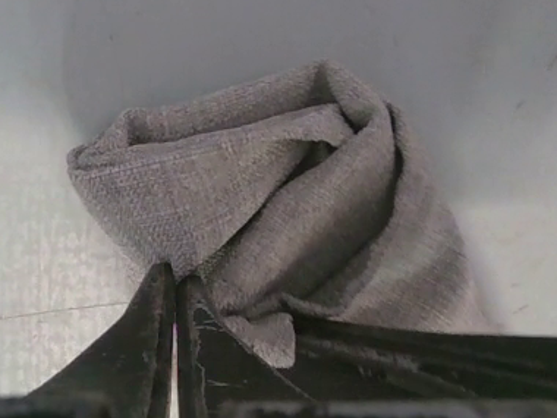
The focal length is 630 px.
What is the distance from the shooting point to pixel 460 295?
18.9cm

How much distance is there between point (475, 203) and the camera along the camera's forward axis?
0.209 m

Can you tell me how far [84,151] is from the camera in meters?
0.141

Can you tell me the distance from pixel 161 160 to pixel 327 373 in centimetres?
5.9

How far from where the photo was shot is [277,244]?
0.148 metres

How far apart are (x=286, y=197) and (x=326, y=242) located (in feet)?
0.052

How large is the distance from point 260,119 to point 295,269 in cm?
3.7

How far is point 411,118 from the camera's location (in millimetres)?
184

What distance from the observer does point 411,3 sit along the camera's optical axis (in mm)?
166

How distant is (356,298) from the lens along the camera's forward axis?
0.160m

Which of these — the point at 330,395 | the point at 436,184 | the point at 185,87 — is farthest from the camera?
the point at 436,184

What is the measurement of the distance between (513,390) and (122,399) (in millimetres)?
81

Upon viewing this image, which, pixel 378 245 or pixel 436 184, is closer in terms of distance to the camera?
pixel 378 245

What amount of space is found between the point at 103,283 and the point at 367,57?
9.6cm

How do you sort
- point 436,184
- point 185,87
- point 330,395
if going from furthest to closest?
1. point 436,184
2. point 185,87
3. point 330,395

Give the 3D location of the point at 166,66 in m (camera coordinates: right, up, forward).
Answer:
(-0.028, 0.035, 0.152)

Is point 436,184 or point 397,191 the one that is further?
point 436,184

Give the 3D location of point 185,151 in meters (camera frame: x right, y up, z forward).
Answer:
(-0.020, 0.012, 0.133)

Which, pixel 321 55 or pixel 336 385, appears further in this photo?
pixel 321 55

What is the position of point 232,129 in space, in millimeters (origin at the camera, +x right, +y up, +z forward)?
(-11, 18, 143)

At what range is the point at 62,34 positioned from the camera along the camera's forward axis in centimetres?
13.9

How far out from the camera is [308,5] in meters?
0.157

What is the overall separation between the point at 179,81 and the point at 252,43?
0.020 m
